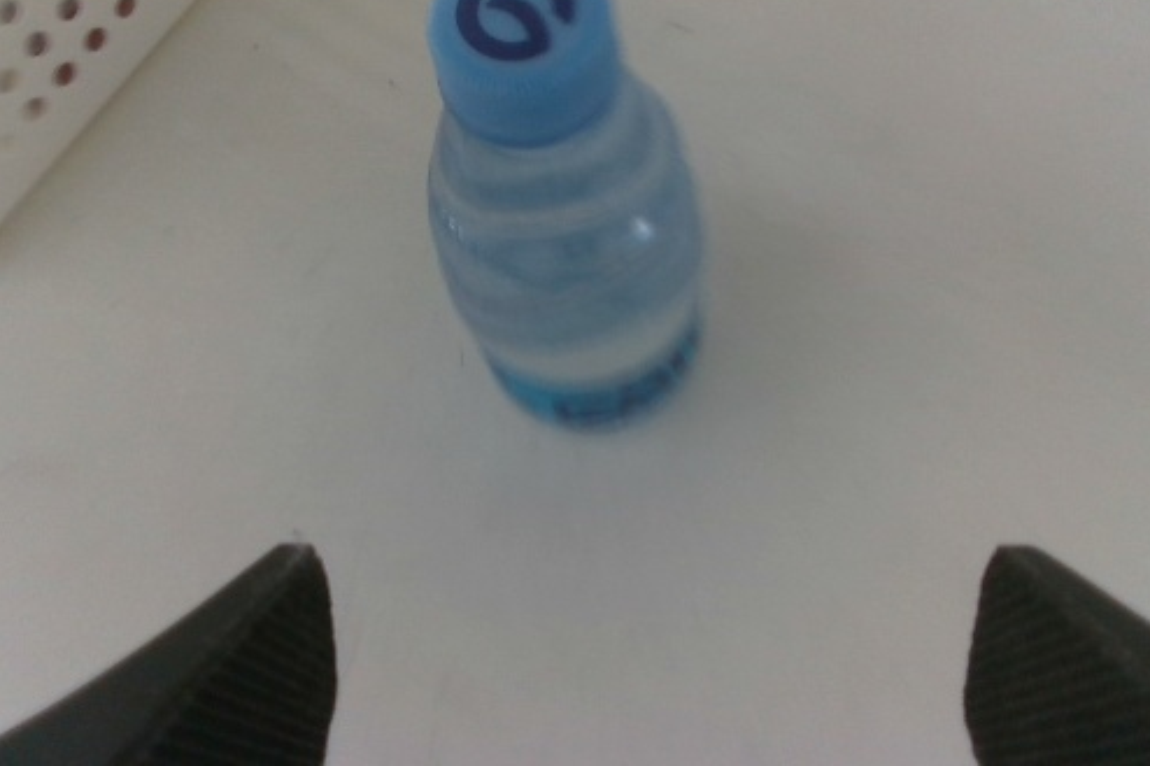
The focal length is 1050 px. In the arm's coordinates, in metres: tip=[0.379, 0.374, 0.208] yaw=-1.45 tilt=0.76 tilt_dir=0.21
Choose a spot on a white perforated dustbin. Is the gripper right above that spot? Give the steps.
White perforated dustbin: at (8, 68)
Going straight down, the gripper lands at: (672, 730)
Gap right in the image ≈ -0.197 m
Gap up in the image ≈ 0.187 m
Image right, in the arm's axes = (cos(yaw), sin(yaw)) = (cos(-1.45), sin(-1.45)) = (0.121, -0.993)
Image up, in the arm's axes = (-sin(yaw), cos(yaw)) = (0.993, 0.121)
Move = gap right × image right + gap up × image up = -0.197 × (0.121, -0.993) + 0.187 × (0.993, 0.121) = (0.162, 0.218) m
New position = tip + move = (0.379, 0.374) + (0.162, 0.218) = (0.541, 0.592) m
Length of the move = √(0.162² + 0.218²) = 0.272 m
Lined up (within 0.02 m)? 0.272 ≥ 0.02, so no
